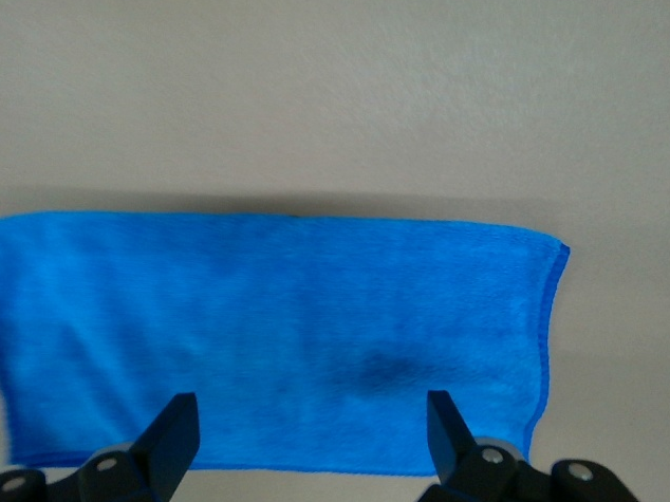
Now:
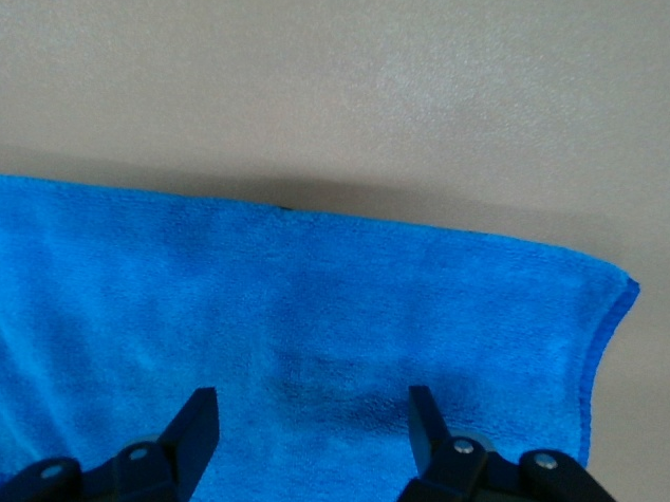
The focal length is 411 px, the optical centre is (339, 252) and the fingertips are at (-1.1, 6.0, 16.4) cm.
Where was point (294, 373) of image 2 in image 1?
[313, 345]
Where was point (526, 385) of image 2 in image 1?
[496, 337]
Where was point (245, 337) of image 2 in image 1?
[272, 320]
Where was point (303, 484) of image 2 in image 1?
[329, 437]
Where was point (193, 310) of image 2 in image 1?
[230, 302]
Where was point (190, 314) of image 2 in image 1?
[228, 306]
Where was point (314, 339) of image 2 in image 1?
[326, 316]
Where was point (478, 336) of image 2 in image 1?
[454, 302]
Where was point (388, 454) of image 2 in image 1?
[394, 404]
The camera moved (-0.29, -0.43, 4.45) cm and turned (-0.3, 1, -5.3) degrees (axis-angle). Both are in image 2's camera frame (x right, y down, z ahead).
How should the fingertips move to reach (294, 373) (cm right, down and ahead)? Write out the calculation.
In image 1: (313, 345)
Lens distortion: small
Corrected for the turn = (313, 345) rotated by (0.3, -1, 5.3) degrees = (297, 340)
Shift in y = 340 - 373 = -33 px
Pixels from centre = 340 - 252 = 88 px
Depth = (focal length * move down - pixels from centre * move ahead) / shift = (411 * (-0.43) - 88 * 4.45) / (-33) = (-176.73 - 391.6) / (-33) = -568.33 / (-33) = 17.2 cm
Right of the camera = (x - centre x) * depth / focal length = (294 - 339) * 17.2 / 411 = -1.9 cm
Down from the camera = (y - centre y) * depth / focal length = (373 - 252) * 17.2 / 411 = 5.1 cm
From the fingertips = (right, down, depth) - fingertips = (-1.9, 5.1, 17.2) - (-1.1, 6.0, 16.4) = (-0.8, -0.9, 0.8) cm
If I closed now, would that point be between the fingertips? maybe
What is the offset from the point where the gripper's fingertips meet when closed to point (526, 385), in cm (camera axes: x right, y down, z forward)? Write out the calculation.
In image 1: (496, 337)
Lens distortion: small
Corrected for the turn = (496, 337) rotated by (0.3, -1, 5.3) degrees = (479, 348)
Shift in x = 479 - 526 = -47 px
Pixels from centre = 479 - 339 = 140 px
Depth = (focal length * move right - pixels from centre * move ahead) / shift = (411 * (-0.29) - 140 * 4.45) / (-47) = (-119.19 - 623) / (-47) = -742.19 / (-47) = 15.8 cm
Right of the camera = (x - centre x) * depth / focal length = (526 - 339) * 15.8 / 411 = 7.2 cm
Down from the camera = (y - centre y) * depth / focal length = (385 - 252) * 15.8 / 411 = 5.1 cm
From the fingertips = (right, down, depth) - fingertips = (7.2, 5.1, 15.8) - (-1.1, 6.0, 16.4) = (8.3, -0.9, -0.6) cm
If I closed now, would that point be between the fingertips? no
